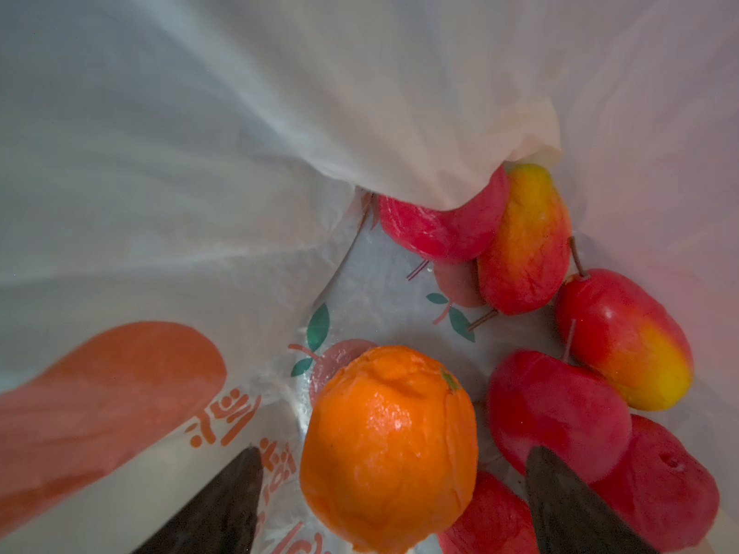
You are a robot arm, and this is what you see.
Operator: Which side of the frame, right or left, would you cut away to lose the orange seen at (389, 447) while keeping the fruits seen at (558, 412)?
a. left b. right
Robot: a. left
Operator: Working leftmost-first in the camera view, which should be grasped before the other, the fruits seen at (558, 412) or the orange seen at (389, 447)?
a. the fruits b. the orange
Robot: b. the orange
